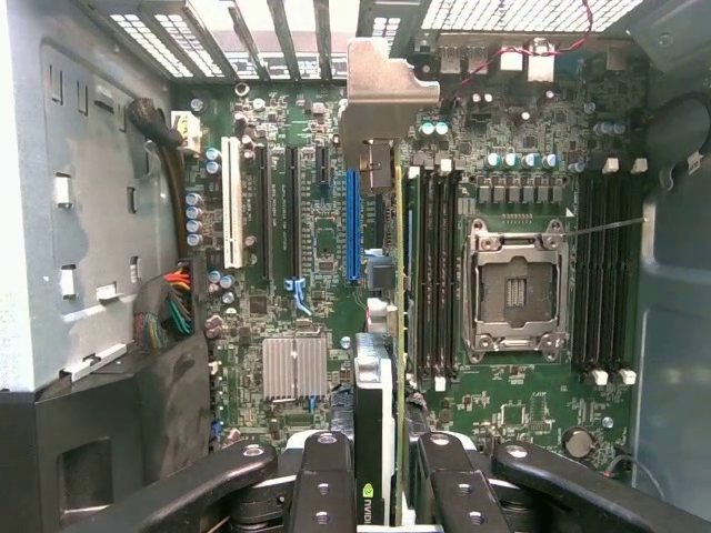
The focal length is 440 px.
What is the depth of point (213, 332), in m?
0.300
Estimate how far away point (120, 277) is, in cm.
22.8
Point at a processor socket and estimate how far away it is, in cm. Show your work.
Pixel: (514, 280)
Opposite edges: (513, 349), (515, 233)
Span in the image = √((515 − 513)² + (349 − 233)²) = 116 px
Physical span ≈ 8.3 cm
Depth = focal length × physical span / span in the image = 440 × 8.3 / 116 = 31.5 cm
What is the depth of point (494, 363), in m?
0.317
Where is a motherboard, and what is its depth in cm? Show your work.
Pixel: (517, 166)
Opposite edges: (194, 254), (635, 263)
Span in the image = √((635 − 194)² + (263 − 254)²) = 441 px
Physical span ≈ 31.3 cm
Depth = focal length × physical span / span in the image = 440 × 31.3 / 441 = 31.2 cm
